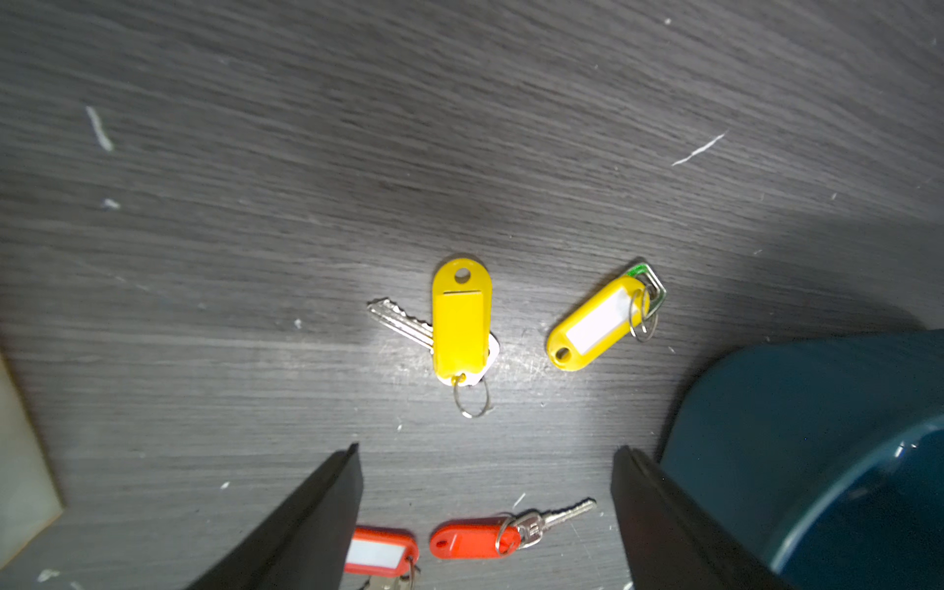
Determine whether the yellow-tagged key located at (598, 324) is positioned to the right of the gripper in the frame. Reply YES or NO.
YES
How far forward must the end effector still travel before its fingertips draw even with the yellow-tagged key located at (598, 324) in inches? No need to be exact.
2 inches
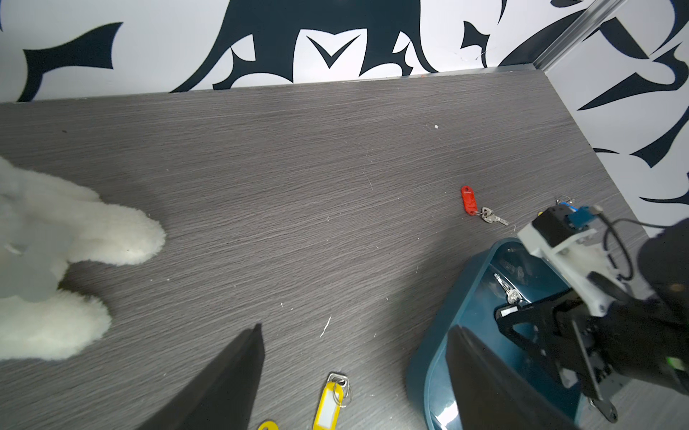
Determine whether the red-tagged key is positioned to the right of the gripper in the frame. Reply YES or NO.
YES
How far forward must the end effector still travel before its fingertips draw even with the red-tagged key in inches? No need to be exact.
12 inches
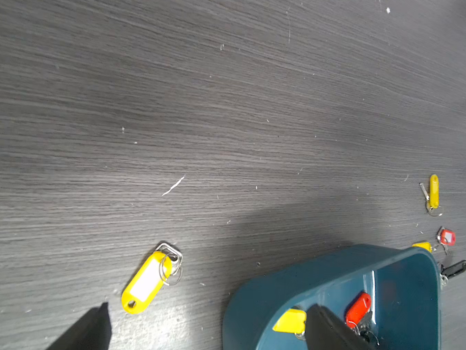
Determine whether the yellow-tagged key located at (152, 276) is positioned to the right of the gripper in the frame. Reply YES or NO.
NO
How far forward must the end effector still travel before its fingertips draw even with the yellow-tagged key located at (152, 276) in inches? No need to be exact.
3 inches
